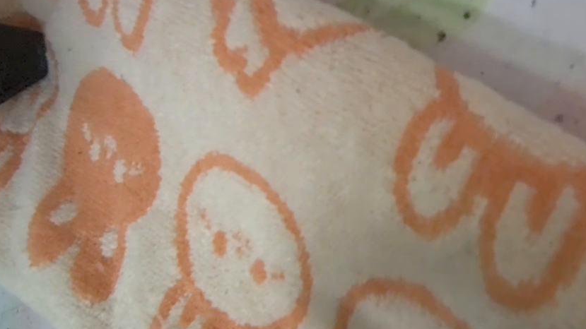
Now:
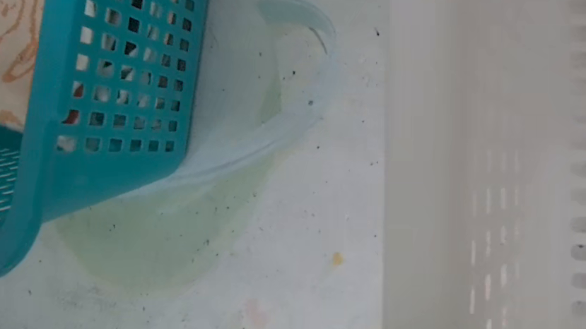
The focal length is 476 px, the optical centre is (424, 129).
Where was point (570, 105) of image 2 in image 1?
out of view
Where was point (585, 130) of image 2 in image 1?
out of view
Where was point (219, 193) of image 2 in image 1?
out of view
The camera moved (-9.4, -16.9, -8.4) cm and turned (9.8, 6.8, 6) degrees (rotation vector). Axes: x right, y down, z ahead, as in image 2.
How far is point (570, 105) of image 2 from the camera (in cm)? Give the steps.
Same point in image 1: out of view, so can't triangulate
Depth by eye ~ 21.6 cm
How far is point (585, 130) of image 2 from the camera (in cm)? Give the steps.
Same point in image 1: out of view, so can't triangulate
Depth by eye ~ 21.4 cm
